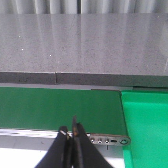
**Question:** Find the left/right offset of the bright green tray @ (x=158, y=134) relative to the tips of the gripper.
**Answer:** right 216 mm

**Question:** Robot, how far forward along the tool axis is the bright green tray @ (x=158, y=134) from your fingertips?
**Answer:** 302 mm

